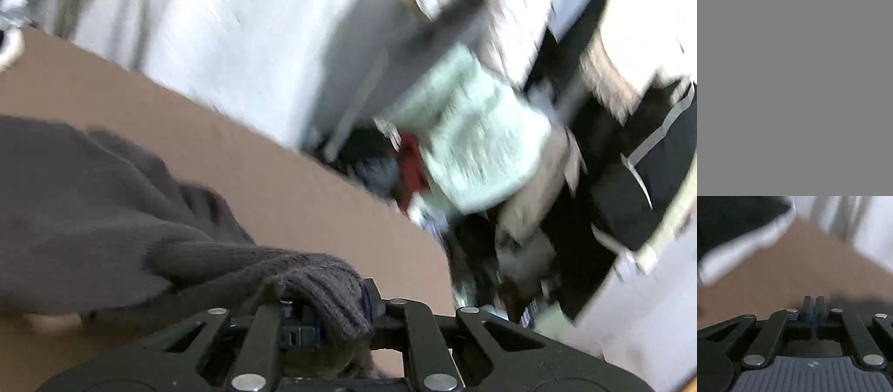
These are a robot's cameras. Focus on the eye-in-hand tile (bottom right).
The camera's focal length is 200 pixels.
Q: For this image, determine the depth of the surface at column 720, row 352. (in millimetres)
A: Its depth is about 69 millimetres.
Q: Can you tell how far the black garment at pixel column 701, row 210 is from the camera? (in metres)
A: 0.307 metres or so.
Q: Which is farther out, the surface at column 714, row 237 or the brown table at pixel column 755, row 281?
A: That's the brown table at pixel column 755, row 281.
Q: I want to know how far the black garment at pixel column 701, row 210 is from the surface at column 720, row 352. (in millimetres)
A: My estimate is 320 millimetres.
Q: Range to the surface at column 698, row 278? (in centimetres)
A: The surface at column 698, row 278 sits about 31.3 centimetres away.
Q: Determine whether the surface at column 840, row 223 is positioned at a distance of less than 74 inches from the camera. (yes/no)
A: Yes
